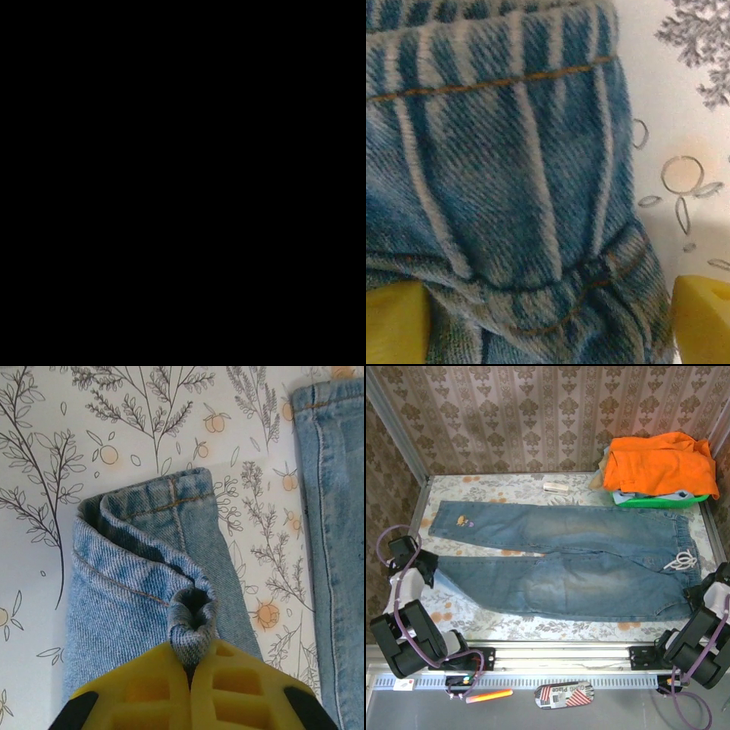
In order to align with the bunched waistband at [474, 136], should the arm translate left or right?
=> To center on the bunched waistband at [474, 136], the arm must translate left.
